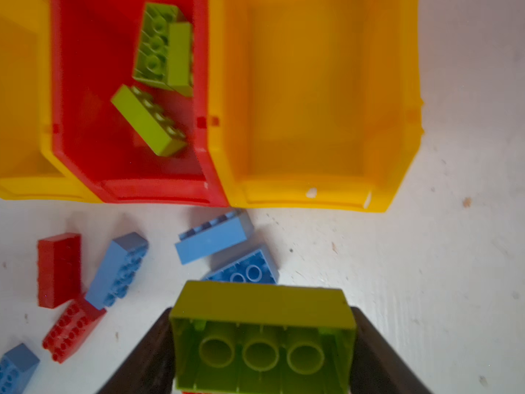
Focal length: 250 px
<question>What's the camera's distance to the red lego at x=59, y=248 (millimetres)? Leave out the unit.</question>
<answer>252</answer>
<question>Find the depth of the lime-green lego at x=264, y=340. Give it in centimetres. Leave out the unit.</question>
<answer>7.1</answer>
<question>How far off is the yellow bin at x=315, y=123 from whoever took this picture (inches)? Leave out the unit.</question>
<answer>8.5</answer>
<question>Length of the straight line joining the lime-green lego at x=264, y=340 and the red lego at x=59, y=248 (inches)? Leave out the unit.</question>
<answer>10.8</answer>
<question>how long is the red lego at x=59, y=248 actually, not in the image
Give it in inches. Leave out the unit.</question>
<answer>2.7</answer>
